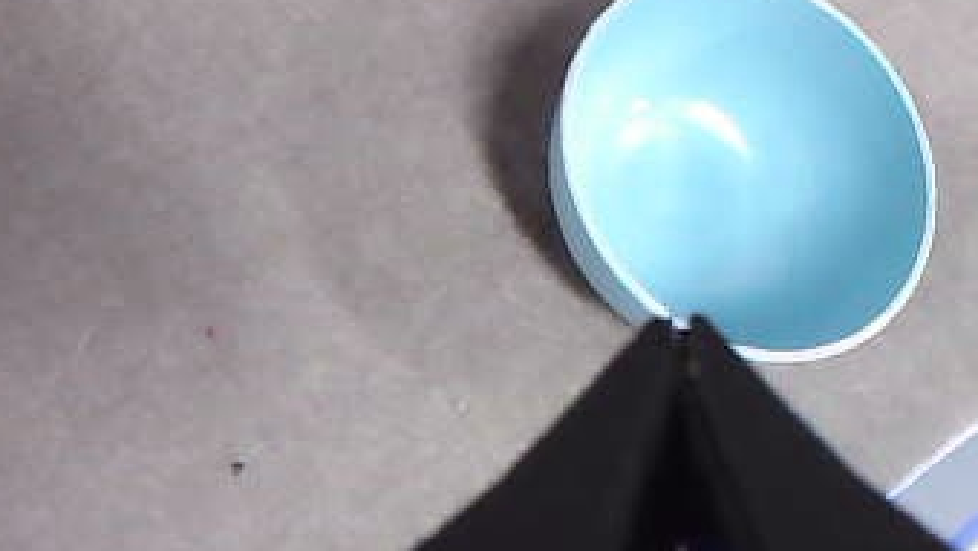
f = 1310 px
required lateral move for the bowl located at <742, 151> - right
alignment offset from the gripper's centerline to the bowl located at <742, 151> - 2.1cm to the right, then 9.7cm down
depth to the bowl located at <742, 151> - 43.1cm
